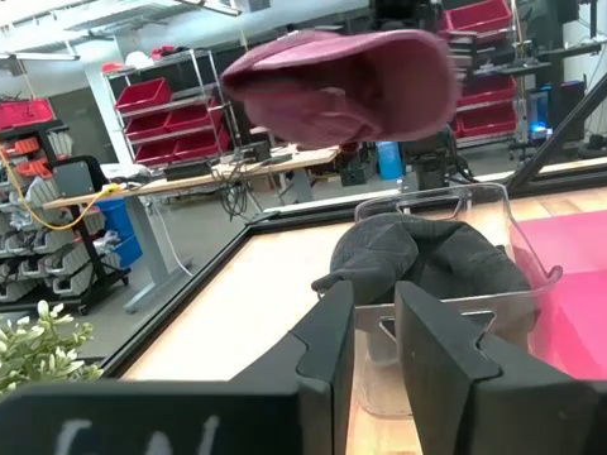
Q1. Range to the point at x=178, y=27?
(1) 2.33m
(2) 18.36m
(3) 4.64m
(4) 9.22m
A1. 3

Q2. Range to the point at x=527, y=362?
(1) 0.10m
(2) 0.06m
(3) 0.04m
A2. 2

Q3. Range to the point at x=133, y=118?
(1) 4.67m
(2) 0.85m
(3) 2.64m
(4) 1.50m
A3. 1

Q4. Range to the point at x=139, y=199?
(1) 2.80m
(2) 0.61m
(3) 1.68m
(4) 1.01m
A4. 1

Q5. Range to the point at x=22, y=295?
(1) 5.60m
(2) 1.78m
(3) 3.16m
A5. 3

